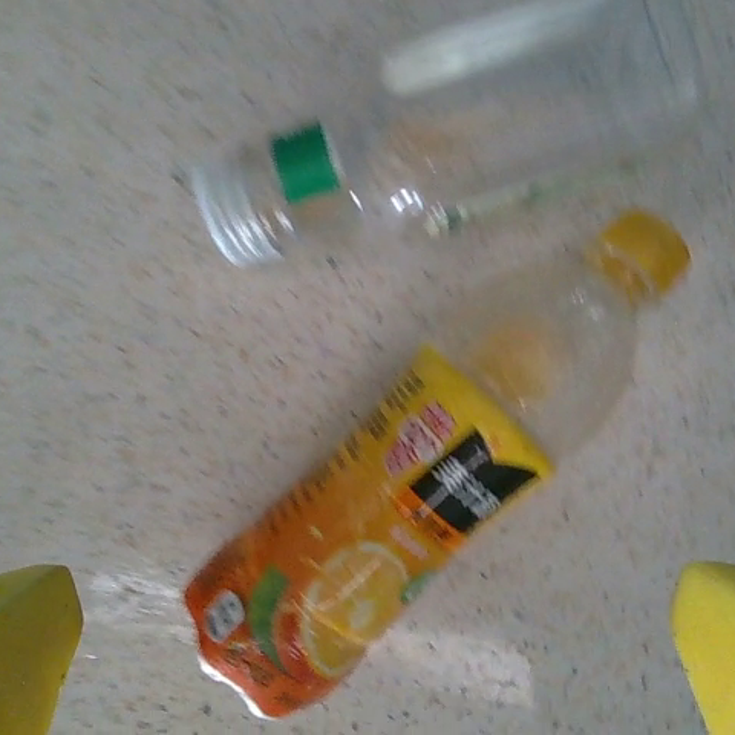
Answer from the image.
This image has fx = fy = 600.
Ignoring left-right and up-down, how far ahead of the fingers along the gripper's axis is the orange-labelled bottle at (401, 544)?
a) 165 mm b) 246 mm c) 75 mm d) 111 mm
c) 75 mm
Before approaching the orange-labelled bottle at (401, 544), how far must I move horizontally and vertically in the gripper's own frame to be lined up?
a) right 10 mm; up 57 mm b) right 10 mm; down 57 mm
b) right 10 mm; down 57 mm
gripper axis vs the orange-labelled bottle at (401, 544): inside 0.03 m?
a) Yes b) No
b) No
